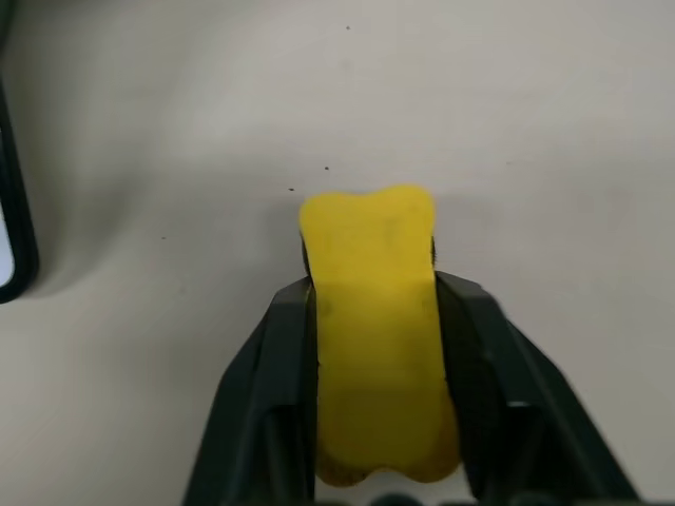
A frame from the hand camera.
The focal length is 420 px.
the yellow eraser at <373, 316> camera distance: 9.0 centimeters
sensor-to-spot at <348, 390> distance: 8.4 centimeters
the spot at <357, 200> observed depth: 10.0 centimeters
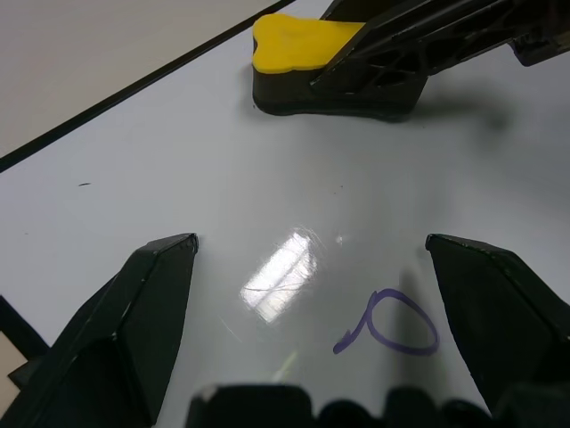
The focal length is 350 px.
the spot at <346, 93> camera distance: 12.7 centimeters
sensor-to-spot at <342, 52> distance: 11.4 centimeters
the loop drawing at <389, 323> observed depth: 10.4 centimeters
